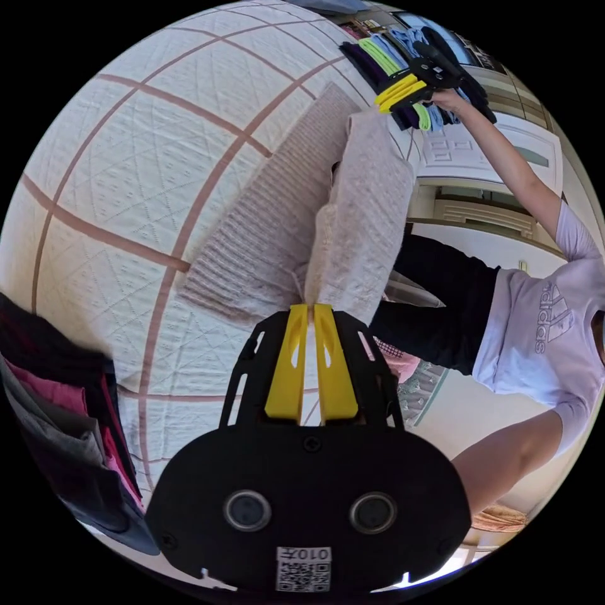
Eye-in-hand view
From the viewpoint of this photo, the point at (258,310) is 233mm away.
From the lens, the point at (236,300) is about 210mm away.
The distance between the lens and the point at (236,305) is 212mm.
